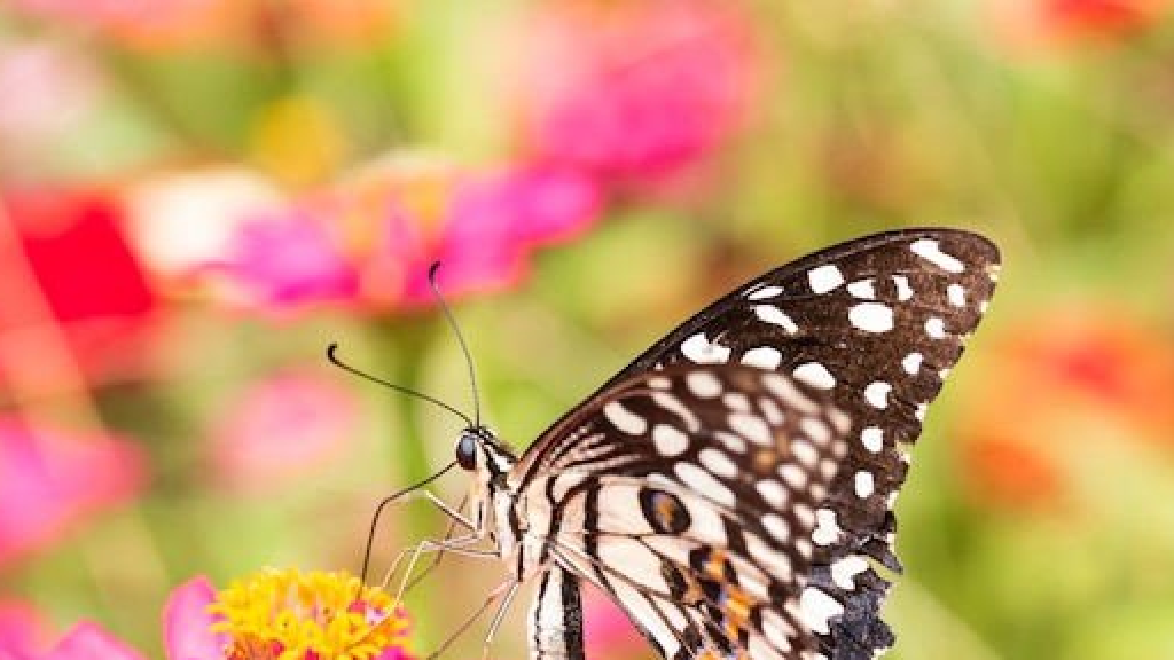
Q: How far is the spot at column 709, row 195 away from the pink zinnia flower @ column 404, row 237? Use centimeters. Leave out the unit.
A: 11.9
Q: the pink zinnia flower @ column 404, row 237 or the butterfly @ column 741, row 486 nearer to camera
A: butterfly
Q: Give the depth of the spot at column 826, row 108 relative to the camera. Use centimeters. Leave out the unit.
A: 42.7
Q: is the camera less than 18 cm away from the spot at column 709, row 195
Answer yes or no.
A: No.
